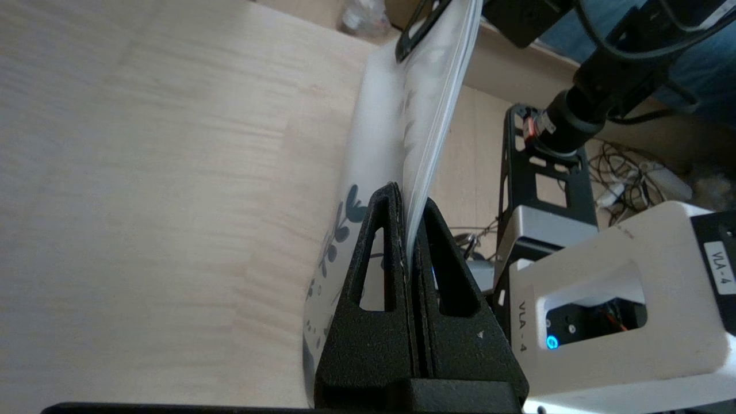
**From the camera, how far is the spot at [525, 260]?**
515 millimeters

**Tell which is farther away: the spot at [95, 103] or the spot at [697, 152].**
the spot at [697, 152]

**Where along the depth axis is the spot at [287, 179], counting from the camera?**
283 millimeters

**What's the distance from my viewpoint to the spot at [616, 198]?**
1508 millimeters

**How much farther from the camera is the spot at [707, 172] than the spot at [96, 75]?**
1420 millimeters

